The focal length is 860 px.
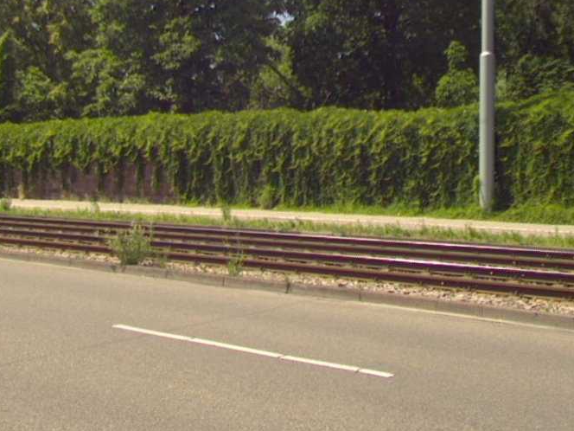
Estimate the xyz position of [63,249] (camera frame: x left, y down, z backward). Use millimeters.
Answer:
(4068, 607, -15464)

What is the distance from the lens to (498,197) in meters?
21.9

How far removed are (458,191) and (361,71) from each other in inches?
466

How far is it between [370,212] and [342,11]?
1055 centimetres

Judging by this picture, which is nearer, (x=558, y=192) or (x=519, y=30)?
(x=558, y=192)

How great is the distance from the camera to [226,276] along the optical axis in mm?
11662

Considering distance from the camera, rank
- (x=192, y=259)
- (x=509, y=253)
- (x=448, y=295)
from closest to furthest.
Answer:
(x=448, y=295) → (x=192, y=259) → (x=509, y=253)

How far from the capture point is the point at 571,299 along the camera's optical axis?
10.3 metres

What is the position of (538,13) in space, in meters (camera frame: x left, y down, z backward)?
(-12.11, -9.57, -42.61)

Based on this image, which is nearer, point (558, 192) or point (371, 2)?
point (558, 192)

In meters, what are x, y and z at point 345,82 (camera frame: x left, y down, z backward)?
(-2.18, -4.94, -32.98)

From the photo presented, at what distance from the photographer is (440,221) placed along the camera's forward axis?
2155cm

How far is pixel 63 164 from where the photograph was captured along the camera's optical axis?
31.2 meters

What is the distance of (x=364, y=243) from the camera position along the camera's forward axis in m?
17.1

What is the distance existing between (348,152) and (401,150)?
5.23 feet

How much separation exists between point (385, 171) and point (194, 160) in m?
6.91

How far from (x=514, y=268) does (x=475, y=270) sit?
4.71ft

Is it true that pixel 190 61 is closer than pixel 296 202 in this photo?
No

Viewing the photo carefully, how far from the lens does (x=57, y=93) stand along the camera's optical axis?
41.1 metres

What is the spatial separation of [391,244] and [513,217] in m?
5.34

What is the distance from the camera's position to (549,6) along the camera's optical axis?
41.7 metres

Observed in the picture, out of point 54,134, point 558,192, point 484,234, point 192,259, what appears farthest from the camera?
point 54,134

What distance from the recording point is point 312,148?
81.3ft
